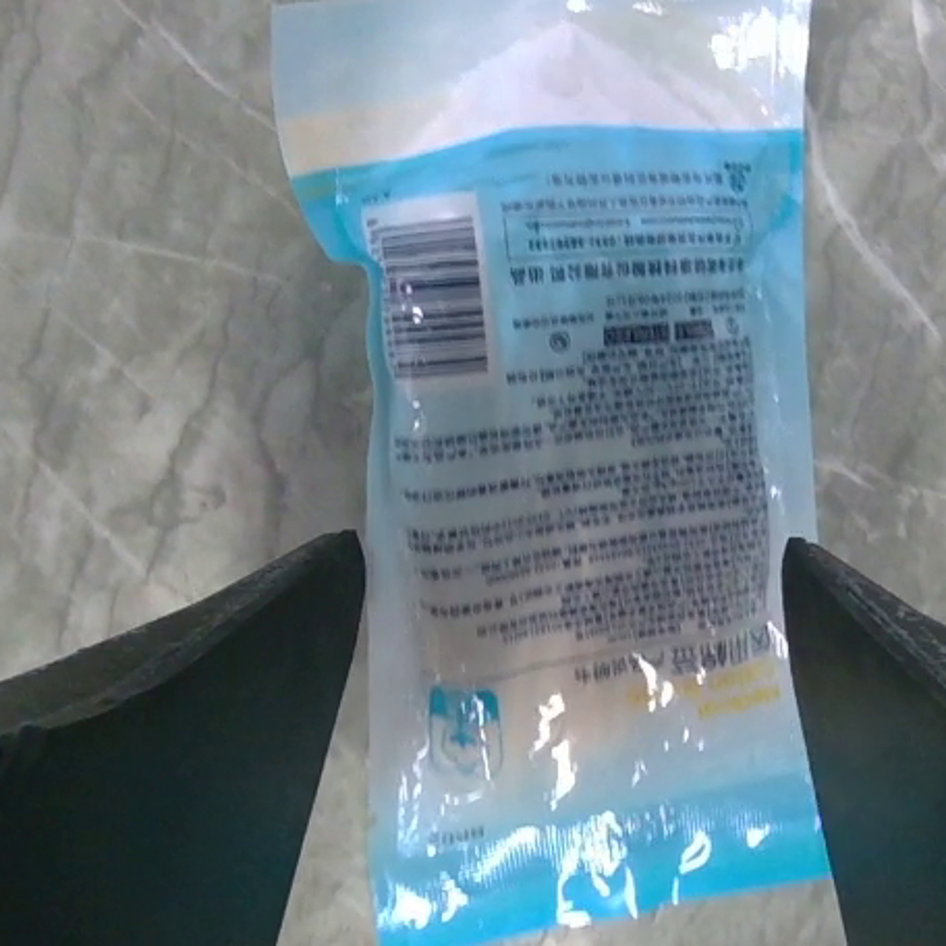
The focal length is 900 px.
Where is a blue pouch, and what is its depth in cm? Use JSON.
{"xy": [544, 121], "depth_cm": 15.0}
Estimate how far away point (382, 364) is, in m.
0.15
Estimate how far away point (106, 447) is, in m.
0.16
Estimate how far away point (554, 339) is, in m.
0.15
